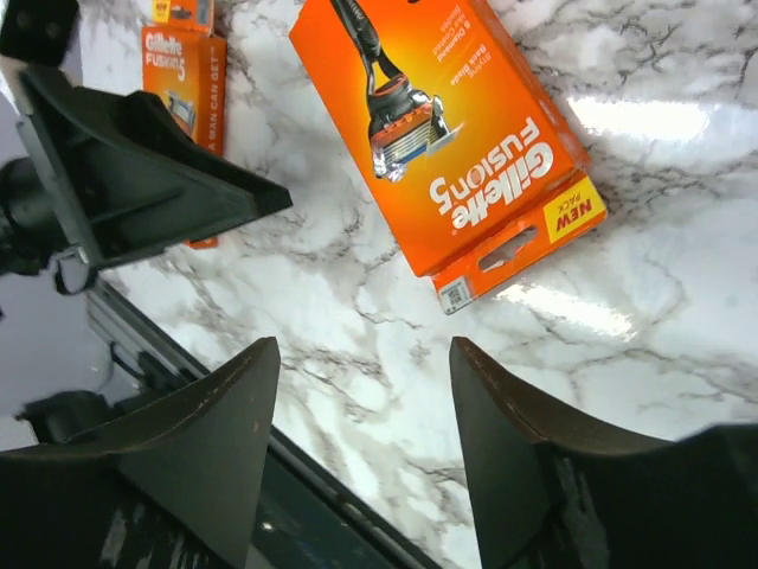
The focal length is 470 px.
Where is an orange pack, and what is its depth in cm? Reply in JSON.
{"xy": [471, 162], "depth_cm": 22.2}
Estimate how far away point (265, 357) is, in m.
0.131
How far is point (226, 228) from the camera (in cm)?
24.2
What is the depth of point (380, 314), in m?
0.311
